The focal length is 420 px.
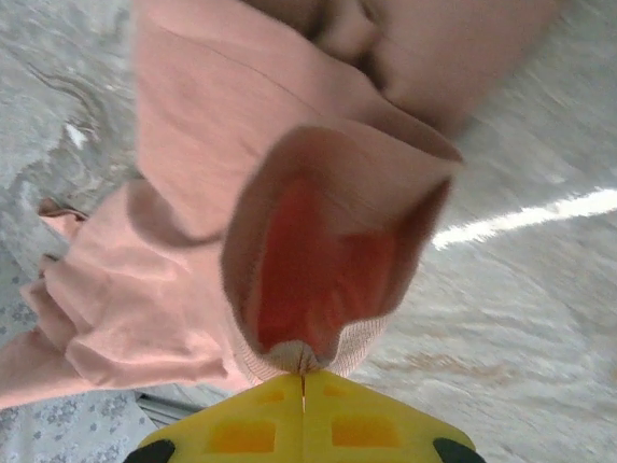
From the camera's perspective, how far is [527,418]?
186 mm

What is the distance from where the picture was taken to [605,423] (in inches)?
6.39

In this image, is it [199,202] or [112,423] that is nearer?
[199,202]

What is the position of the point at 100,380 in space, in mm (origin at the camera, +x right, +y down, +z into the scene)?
(-188, 135, 372)

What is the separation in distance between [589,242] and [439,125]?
5.6 cm

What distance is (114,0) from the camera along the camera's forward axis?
0.182 metres

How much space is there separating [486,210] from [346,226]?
0.047m

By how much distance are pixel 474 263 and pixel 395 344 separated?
7.4 cm

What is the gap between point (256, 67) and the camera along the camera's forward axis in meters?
0.124

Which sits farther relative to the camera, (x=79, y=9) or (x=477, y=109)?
(x=79, y=9)

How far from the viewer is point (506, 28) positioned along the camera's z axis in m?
0.106

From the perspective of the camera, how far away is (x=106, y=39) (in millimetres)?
202

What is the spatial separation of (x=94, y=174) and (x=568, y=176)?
0.293 meters

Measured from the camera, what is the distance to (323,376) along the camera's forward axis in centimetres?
8.7

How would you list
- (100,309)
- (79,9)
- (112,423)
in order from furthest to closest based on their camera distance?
(112,423), (100,309), (79,9)

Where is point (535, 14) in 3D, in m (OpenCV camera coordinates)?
(0.054, -0.052, 0.101)

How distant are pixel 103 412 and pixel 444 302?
0.783 metres

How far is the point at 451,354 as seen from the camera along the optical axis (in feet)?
0.624

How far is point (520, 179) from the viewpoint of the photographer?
126 millimetres

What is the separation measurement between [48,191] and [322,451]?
40.4 centimetres

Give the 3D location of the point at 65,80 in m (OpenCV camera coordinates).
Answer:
(-0.145, -0.090, 0.246)

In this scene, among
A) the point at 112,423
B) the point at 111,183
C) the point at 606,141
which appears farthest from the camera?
the point at 112,423

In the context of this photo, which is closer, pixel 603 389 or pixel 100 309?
pixel 603 389
